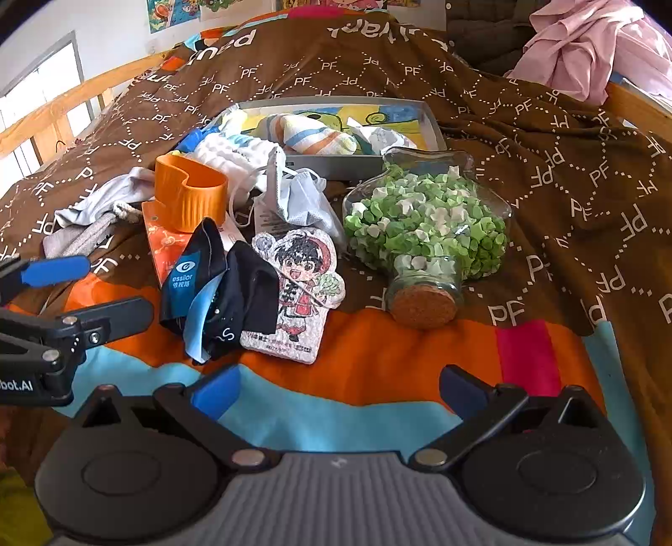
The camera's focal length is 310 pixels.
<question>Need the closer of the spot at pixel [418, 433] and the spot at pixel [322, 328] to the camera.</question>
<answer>The spot at pixel [418, 433]</answer>
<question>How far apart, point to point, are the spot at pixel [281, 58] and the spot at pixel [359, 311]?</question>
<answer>~62.6 centimeters</answer>
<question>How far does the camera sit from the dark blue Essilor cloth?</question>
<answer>~17.5 centimeters</answer>
